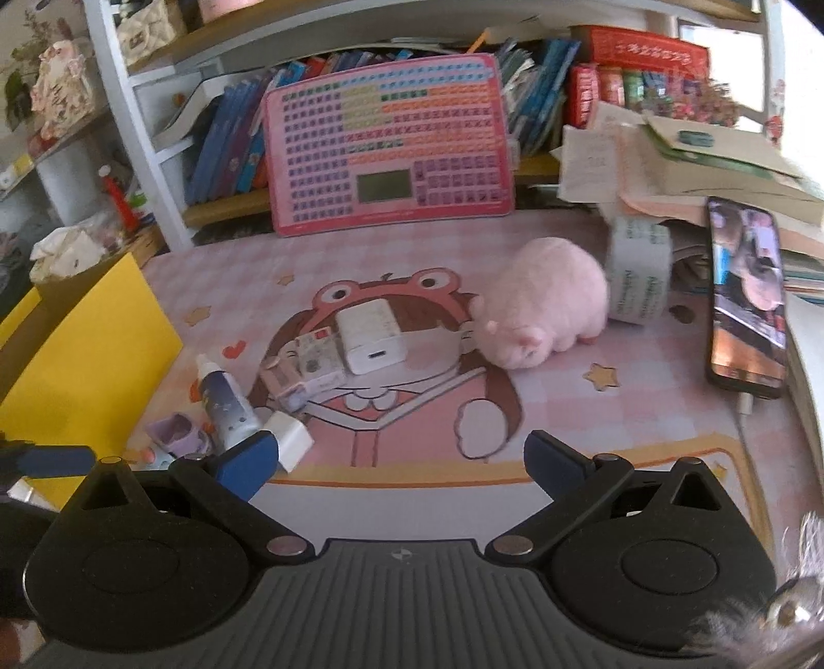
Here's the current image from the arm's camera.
I'm curious how wide the white charger near (373, 342) is. Give it in cm. Roughly is fine.
Probably around 4 centimetres.
How far away does the pink keyboard toy sit from the point where this was shot, in cm? Roughly is fine.
Depth: 43 centimetres.
I'd like to know which is nearer the camera: the pink plush pig or the white charger near (373, 342).
The pink plush pig is the nearer one.
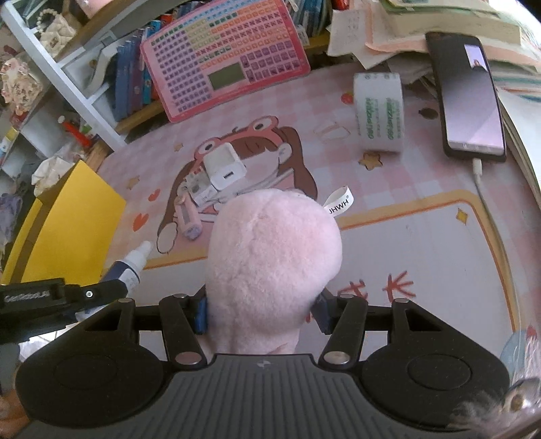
How far away does the white charger near (224, 166) sit from the point where this was shot, in cm? Roughly is fine.
Depth: 29 centimetres.
